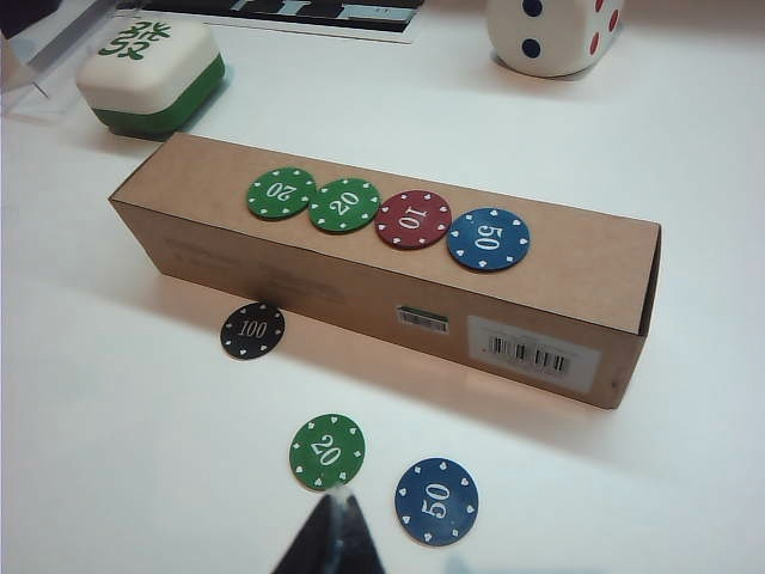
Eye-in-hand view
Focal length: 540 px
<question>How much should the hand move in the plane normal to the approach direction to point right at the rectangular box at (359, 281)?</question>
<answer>Shift 1.0 centimeters left and 5.9 centimeters down.</answer>
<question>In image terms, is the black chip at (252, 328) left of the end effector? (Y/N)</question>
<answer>Y</answer>
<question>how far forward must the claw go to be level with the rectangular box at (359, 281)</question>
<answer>It's 17.0 centimeters.</answer>
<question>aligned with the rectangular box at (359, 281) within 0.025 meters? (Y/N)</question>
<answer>N</answer>
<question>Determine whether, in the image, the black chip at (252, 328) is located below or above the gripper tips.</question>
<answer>The black chip at (252, 328) appears above the gripper tips in the image.</answer>
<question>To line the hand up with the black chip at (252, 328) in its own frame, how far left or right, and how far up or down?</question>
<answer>You'd move 7.7 centimeters left and 11.0 centimeters down.</answer>
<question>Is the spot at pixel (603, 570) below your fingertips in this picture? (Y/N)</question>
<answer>Y.</answer>
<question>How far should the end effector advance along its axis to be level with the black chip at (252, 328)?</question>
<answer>The black chip at (252, 328): 20.0 centimeters.</answer>
